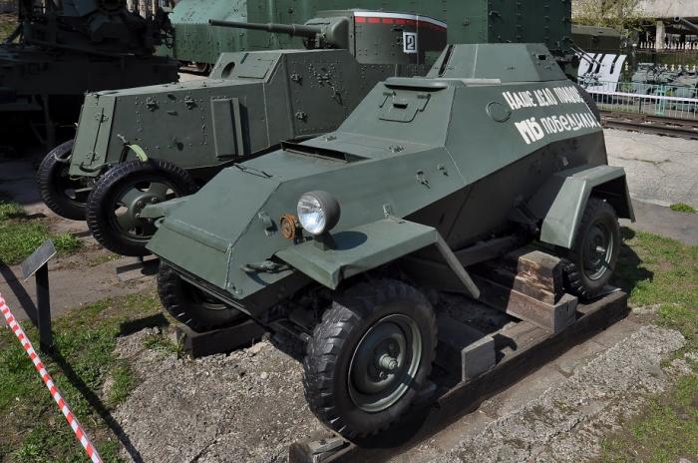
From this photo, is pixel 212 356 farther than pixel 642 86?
No

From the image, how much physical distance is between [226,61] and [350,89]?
156cm

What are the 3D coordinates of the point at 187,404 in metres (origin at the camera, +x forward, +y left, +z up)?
(4.24, 1.02, -1.09)

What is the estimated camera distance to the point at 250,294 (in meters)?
3.36

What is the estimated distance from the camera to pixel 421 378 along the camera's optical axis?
3.76 metres

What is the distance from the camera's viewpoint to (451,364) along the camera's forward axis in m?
4.15

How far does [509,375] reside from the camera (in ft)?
14.2

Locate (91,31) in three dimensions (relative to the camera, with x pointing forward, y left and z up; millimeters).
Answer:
(12148, 4675, 3626)

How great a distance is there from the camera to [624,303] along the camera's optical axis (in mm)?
5316

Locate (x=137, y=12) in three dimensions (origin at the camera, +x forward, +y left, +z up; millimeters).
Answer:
(13266, 4197, 4335)

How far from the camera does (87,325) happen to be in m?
5.52

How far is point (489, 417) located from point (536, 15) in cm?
1305

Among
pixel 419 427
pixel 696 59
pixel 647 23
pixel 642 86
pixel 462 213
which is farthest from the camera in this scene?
pixel 647 23

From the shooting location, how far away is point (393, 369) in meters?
3.63

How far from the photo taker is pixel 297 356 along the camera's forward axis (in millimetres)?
4684

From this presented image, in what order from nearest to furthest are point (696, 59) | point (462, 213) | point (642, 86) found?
point (462, 213)
point (642, 86)
point (696, 59)

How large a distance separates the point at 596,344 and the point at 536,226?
3.20ft

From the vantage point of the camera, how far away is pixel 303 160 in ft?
14.2

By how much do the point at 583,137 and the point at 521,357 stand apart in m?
2.09

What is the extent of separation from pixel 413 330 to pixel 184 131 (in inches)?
161

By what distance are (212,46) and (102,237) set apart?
14439 millimetres

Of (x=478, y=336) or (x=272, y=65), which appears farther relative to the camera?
(x=272, y=65)

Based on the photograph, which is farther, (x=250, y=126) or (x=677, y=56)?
(x=677, y=56)
